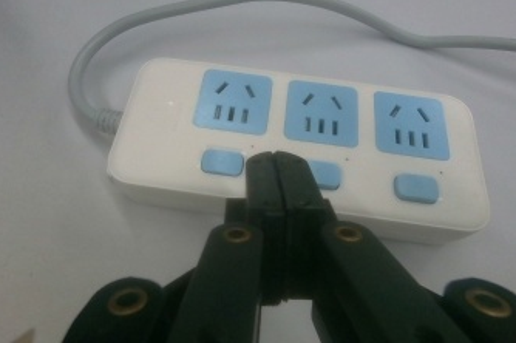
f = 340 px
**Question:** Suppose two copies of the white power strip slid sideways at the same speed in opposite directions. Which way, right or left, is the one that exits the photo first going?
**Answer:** right

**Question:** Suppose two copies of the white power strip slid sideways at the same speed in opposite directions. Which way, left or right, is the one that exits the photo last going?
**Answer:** left

